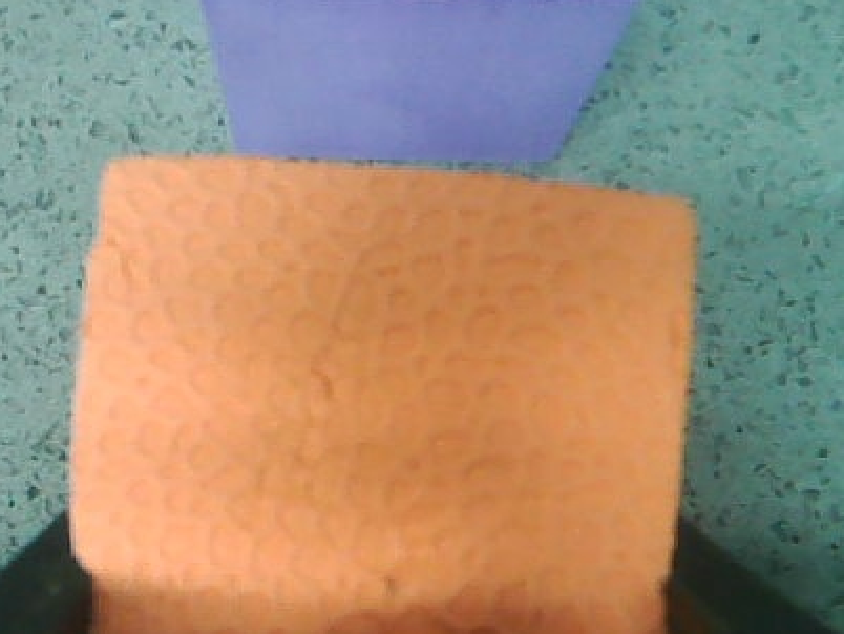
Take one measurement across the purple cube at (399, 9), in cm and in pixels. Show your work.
Physical size ≈ 5.9 cm
Endpoints: (204, 9), (630, 9)
Size in pixels = 630 - 204 = 426 px
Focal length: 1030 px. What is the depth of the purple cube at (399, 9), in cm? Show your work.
Depth = focal length · physical size / size in pixels = 1030 · 5.9 / 426 = 14.3 cm
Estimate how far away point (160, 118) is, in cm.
19.9
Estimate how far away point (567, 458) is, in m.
0.09
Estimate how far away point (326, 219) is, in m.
0.10
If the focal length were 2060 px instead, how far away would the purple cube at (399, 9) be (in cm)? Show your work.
Depth = focal length · physical size / size in pixels = 2060 · 5.9 / 426 = 28.5 cm
